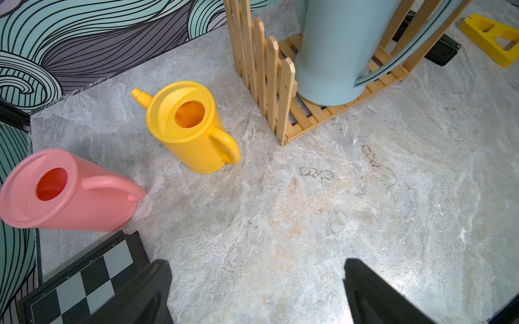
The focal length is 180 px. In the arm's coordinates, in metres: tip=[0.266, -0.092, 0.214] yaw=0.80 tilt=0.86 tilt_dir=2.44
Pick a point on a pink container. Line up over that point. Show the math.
Pink container: at (64, 190)
Where the gripper would land: (266, 252)
Error right in the image ≈ -0.237 m
Error up in the image ≈ 0.066 m
Image right, in the arm's axes = (cos(yaw), sin(yaw)) = (cos(0.80), sin(0.80)) = (0.697, 0.717)
Image up, in the arm's axes = (-sin(yaw), cos(yaw)) = (-0.717, 0.697)
Move = error right × image right + error up × image up = -0.237 × (0.697, 0.717) + 0.066 × (-0.717, 0.697) = (-0.213, -0.124) m
New position = tip + move = (0.266, -0.092) + (-0.213, -0.124) = (0.053, -0.216) m
Distance to move = √((-0.213)² + (-0.124)²) = 0.246 m
Already lined up (within 0.02 m)? 0.246 ≥ 0.02, so no
